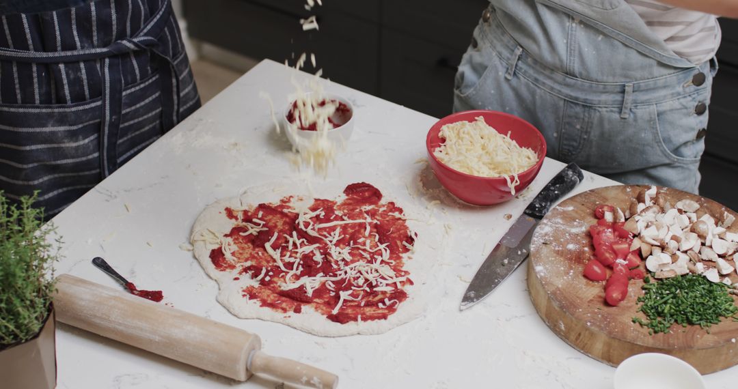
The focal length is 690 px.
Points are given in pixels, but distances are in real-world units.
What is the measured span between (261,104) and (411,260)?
0.61 metres

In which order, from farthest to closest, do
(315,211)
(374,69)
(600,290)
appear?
(374,69) > (315,211) > (600,290)

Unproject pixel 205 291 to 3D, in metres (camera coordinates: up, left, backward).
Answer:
(-0.17, 0.28, -1.19)

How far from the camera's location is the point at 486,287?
3.90ft

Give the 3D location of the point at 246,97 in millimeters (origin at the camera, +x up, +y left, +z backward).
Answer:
(232, 295, -1667)

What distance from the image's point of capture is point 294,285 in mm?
1190

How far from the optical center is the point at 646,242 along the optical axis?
3.92 feet

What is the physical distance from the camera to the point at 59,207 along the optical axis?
1547mm

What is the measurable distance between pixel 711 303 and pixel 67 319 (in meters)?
1.01

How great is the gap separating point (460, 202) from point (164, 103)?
2.44 ft

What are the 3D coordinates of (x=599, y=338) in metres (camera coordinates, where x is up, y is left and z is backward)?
(-0.22, -0.35, -1.06)

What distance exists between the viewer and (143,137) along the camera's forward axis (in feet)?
5.32

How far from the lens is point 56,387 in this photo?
3.37 feet

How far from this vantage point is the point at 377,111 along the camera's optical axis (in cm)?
164

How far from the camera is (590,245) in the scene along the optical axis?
121cm

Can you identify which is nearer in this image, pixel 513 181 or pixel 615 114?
pixel 513 181

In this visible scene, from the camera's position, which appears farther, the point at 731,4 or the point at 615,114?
the point at 615,114

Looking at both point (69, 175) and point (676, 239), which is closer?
point (676, 239)

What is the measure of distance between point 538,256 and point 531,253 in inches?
0.5

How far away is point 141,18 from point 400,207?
72 centimetres

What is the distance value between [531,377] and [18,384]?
0.73 m

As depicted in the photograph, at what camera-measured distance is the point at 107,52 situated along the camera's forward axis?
146cm

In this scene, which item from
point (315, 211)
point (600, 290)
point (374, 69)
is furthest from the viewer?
point (374, 69)
